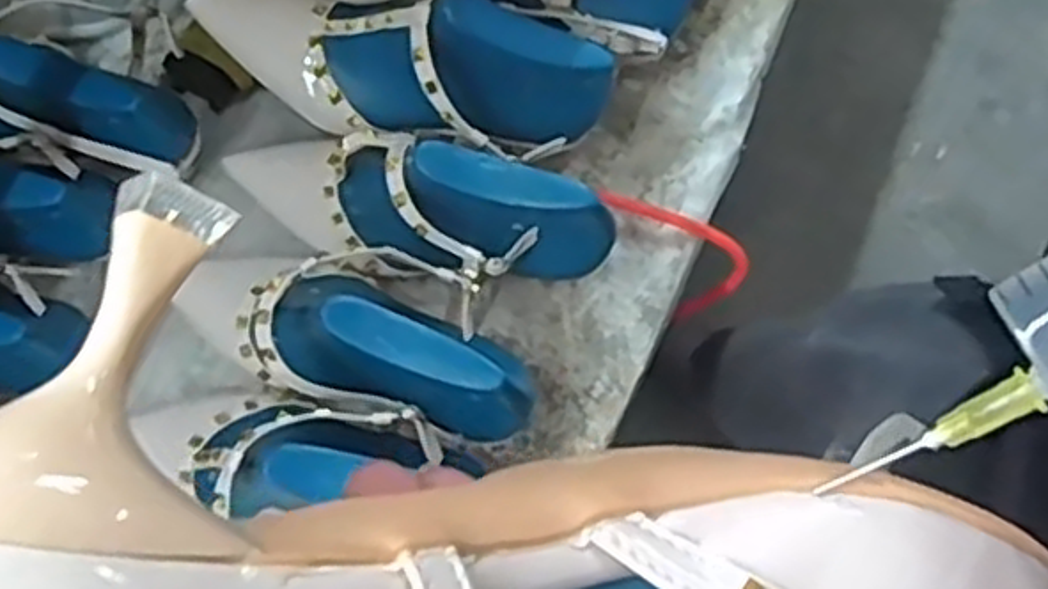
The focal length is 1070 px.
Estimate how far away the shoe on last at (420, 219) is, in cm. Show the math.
Endpoints: (223, 159), (589, 272)
Physical size: about 23.5 cm
Apparent size = sqrt((589 - 223)^2 + (272 - 159)^2) = 383 px
Depth = focal length * physical size / apparent size = 1070 * 23.5 / 383 = 65.7 cm
